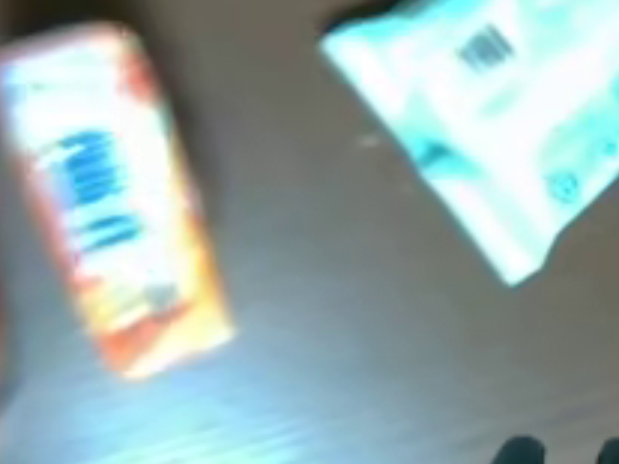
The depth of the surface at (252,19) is 26.4 cm.
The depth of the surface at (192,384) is 28.4 cm.
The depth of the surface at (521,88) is 25.9 cm.
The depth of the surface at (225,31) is 26.4 cm.
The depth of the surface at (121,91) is 21.2 cm.
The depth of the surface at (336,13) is 26.8 cm.
